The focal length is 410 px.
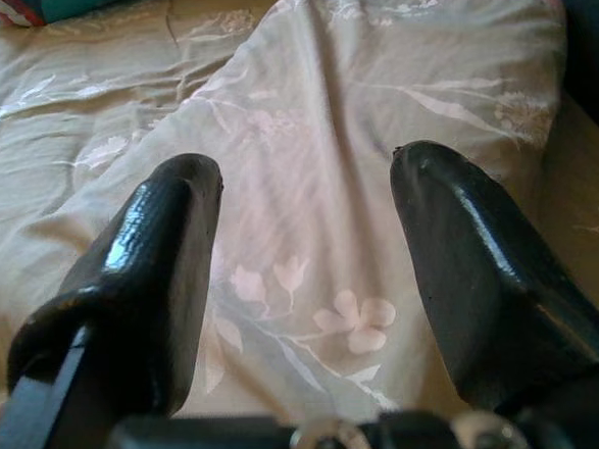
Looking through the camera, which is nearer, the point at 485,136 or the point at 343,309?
the point at 343,309

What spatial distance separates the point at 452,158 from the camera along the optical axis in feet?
0.259

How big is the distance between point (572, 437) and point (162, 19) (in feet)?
2.786

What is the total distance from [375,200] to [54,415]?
23.2cm

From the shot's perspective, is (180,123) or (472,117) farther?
(180,123)

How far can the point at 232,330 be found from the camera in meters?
0.223

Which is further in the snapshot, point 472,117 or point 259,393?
point 472,117

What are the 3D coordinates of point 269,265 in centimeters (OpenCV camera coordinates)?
(-1.9, 2.6, 25.9)

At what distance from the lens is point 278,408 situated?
0.190m

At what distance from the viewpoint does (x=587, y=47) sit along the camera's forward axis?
44.5cm

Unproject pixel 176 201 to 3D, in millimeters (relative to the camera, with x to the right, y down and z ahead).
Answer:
(-21, -4, 69)

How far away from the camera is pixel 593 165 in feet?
1.378

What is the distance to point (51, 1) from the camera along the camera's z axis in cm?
75.3

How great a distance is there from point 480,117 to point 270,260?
0.198 m

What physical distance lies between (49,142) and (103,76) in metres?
0.156

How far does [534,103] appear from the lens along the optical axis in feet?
1.100

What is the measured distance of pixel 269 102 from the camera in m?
0.390

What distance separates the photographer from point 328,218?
0.269 meters

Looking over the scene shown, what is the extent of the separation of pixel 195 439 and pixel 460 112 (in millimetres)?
327

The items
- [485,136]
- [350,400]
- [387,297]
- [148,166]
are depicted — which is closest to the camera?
[350,400]

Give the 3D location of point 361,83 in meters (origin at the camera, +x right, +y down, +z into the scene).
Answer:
(0.057, -0.130, 0.378)

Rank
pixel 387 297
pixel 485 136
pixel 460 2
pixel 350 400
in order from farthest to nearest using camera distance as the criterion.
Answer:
pixel 460 2, pixel 485 136, pixel 387 297, pixel 350 400

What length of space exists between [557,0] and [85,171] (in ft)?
1.906
